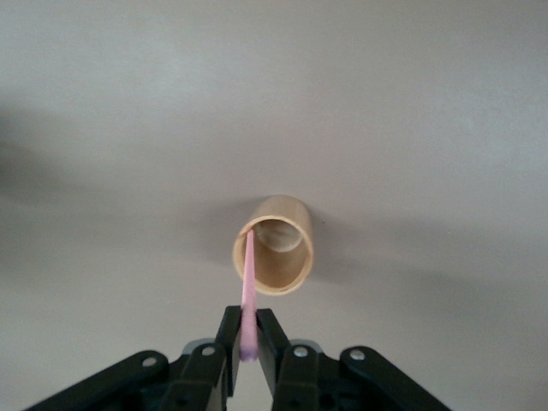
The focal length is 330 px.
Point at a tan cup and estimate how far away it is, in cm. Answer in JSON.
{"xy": [275, 256], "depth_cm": 42.4}
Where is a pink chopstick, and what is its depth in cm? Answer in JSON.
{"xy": [248, 342], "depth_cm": 13.7}
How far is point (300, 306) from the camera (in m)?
0.48
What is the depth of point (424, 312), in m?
0.46
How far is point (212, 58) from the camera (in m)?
0.41
